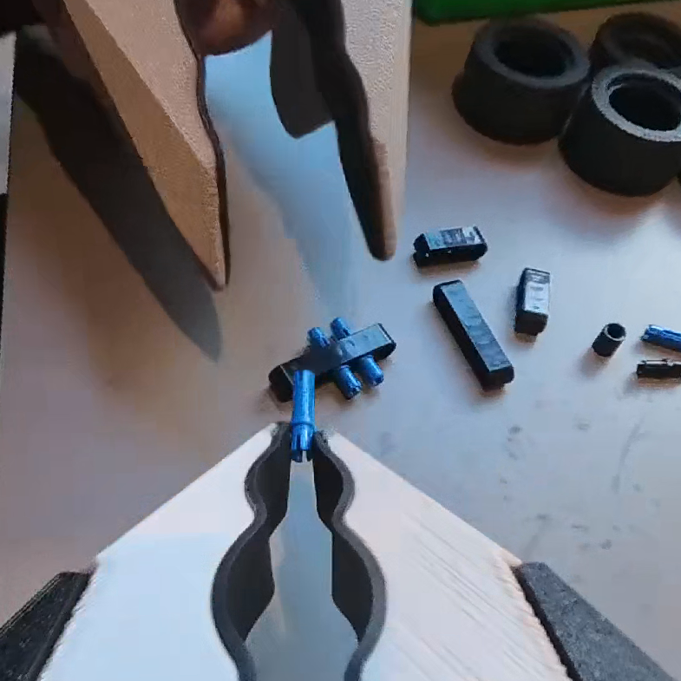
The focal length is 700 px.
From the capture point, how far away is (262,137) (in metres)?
0.274

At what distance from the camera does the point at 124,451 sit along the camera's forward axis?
0.184 meters

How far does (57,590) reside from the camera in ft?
0.278

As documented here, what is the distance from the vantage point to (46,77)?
0.924 feet

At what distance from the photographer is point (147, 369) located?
203mm
